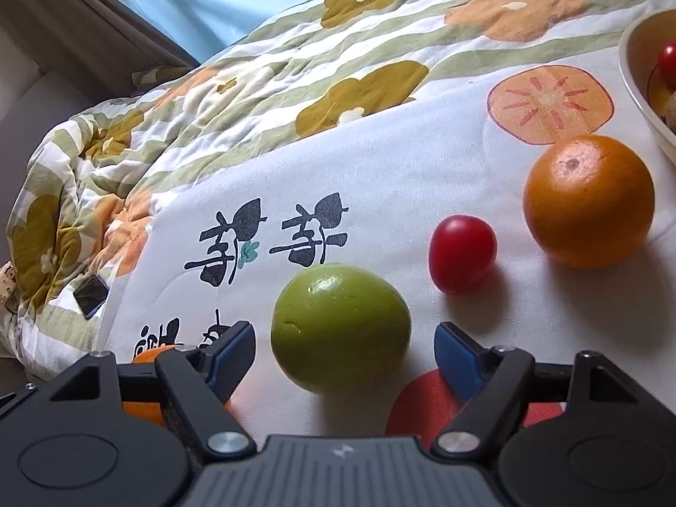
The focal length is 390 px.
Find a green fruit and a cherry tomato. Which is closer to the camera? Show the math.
Green fruit: pixel (341, 324), depth ≈ 12.3 cm
Cherry tomato: pixel (463, 243), depth ≈ 15.9 cm
Depths: 12.3 < 15.9
Answer: green fruit
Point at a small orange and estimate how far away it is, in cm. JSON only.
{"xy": [589, 193], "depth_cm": 12.5}
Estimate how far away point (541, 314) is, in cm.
14.7
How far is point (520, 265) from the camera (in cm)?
16.4
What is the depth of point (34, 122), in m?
1.07
